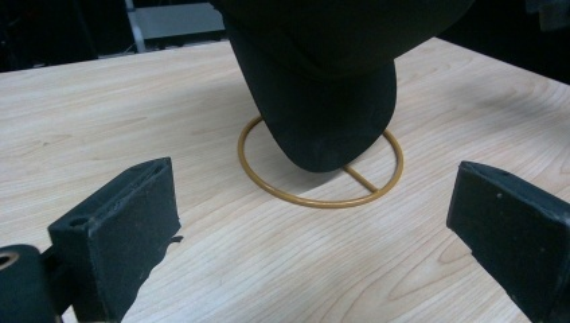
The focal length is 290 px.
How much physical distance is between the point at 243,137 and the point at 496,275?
0.785ft

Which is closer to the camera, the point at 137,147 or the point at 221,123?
the point at 137,147

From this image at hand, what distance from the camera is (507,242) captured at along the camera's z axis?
0.236ft

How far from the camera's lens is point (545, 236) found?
0.062 metres

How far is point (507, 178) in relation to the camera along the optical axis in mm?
77

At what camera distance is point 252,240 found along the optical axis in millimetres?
202

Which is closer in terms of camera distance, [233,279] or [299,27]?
[299,27]

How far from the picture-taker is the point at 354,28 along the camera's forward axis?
0.157 meters

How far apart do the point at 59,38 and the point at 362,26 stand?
177.4cm

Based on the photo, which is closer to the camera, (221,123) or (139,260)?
(139,260)

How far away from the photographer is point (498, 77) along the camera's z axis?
44.3 centimetres

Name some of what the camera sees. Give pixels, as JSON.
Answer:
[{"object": "ring", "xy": [316, 201]}]

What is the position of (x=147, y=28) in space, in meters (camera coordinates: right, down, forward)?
(-0.705, -0.682, 1.493)

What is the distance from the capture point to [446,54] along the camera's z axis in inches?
20.04

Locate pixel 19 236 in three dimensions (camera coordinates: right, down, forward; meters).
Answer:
(-0.181, 0.051, 0.198)

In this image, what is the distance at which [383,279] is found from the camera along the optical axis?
0.184 m

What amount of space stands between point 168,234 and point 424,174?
0.239m

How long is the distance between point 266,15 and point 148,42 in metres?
1.688
